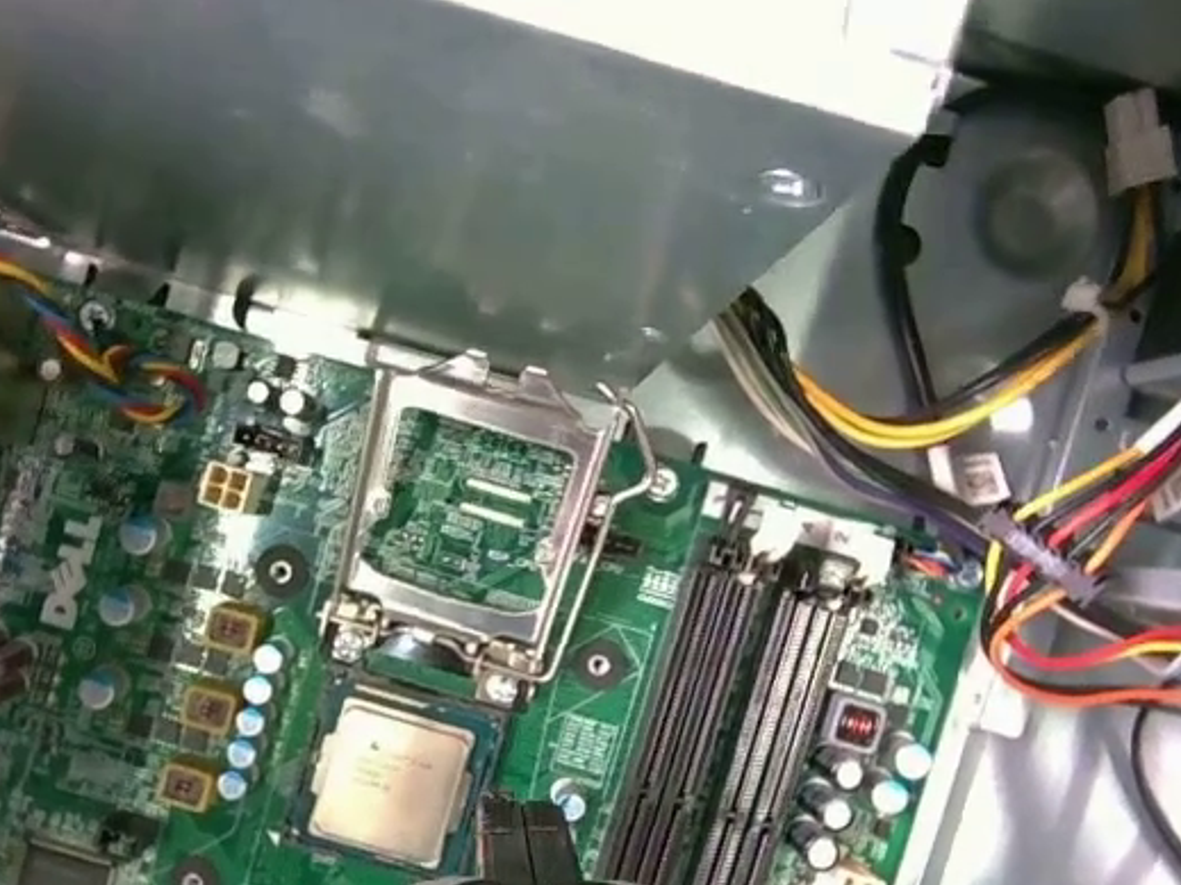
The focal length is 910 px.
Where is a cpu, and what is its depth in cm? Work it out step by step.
Location: (383, 774)
Edges: (369, 854), (418, 707)
Apparent span = √((418 - 369)² + (854 - 707)²) = 155 px
Actual span ≈ 3.5 cm
Distance from the camera = focal length · actual span / apparent span = 910 · 3.5 / 155 = 20.5 cm
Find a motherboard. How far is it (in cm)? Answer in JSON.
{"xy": [105, 670], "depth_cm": 20.5}
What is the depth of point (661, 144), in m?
0.074
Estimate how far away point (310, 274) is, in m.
0.166
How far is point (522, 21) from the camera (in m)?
0.062
